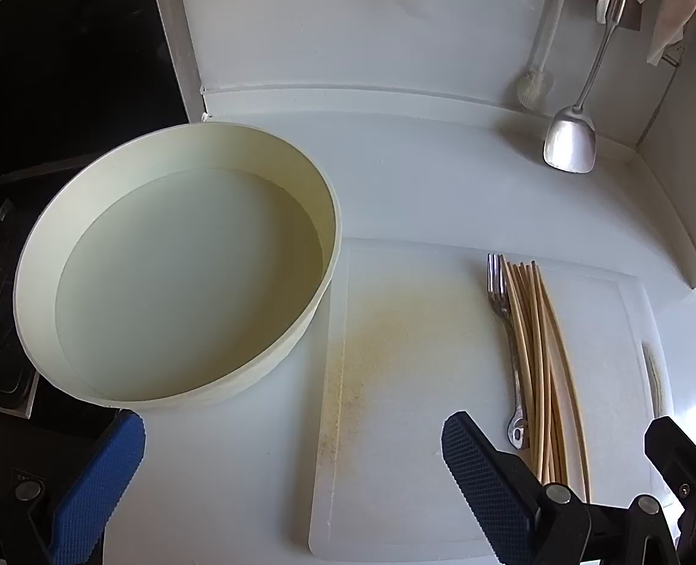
Can you tell if pixel 56,385 is more than 0.1 m away from the camera? Yes
distance camera pixel 409,29
[metres] ~0.393 m
So how far away from us is pixel 537,65 in this picture (metres)? ~0.411 m
Pixel 484,476 — depth (metres)? ~0.081 m
What's the camera depth reading for pixel 141,72 (metres)? ~0.334 m
quick check: pixel 172,239 or pixel 553,555 closer to cam? Pixel 553,555
